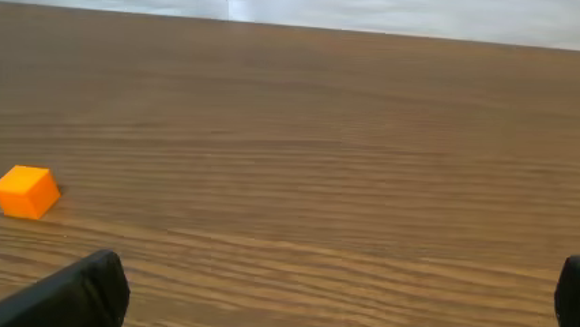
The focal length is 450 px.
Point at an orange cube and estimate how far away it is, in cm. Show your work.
Position in the image: (25, 191)
Edges: (5, 211), (49, 171)
Size in the image = sqrt((49 - 5)**2 + (211 - 171)**2) = 59 px
Physical size ~ 4.0 cm
Depth = focal length * physical size / size in the image = 450 * 4.0 / 59 = 30.5 cm
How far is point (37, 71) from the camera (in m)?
0.494
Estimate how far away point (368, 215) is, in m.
0.332
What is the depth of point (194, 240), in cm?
30.6
